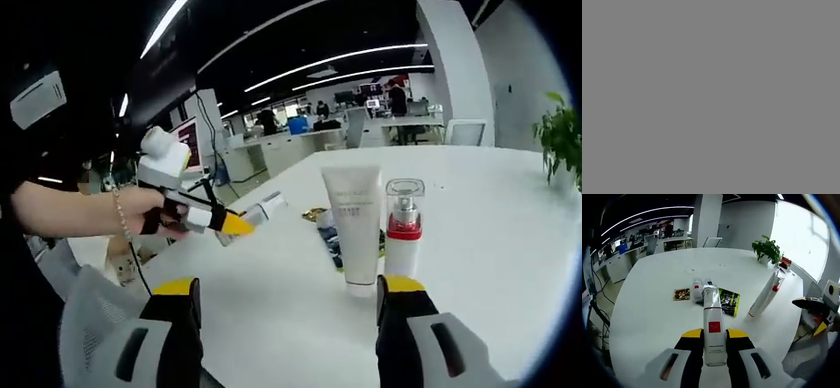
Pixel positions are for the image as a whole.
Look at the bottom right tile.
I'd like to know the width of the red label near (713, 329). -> I'd estimate 1.4 centimeters.
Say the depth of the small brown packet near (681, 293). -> Its depth is about 32.4 centimeters.
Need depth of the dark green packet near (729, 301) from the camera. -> 31.8 centimeters.
